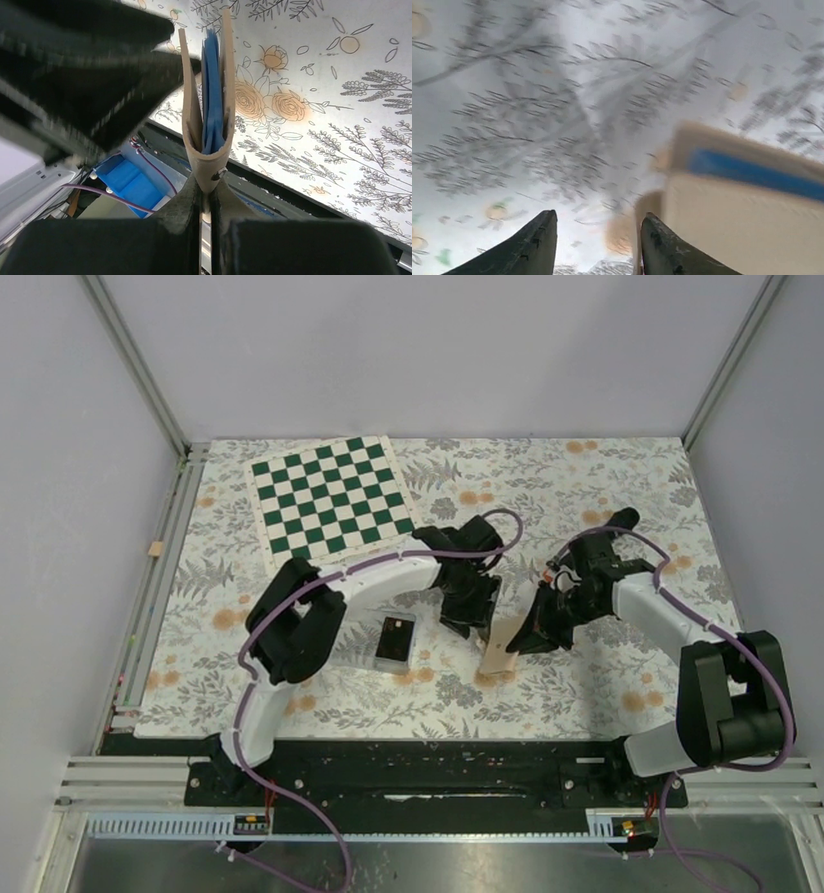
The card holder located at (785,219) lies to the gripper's right.
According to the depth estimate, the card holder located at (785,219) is 0.109 m from the camera.
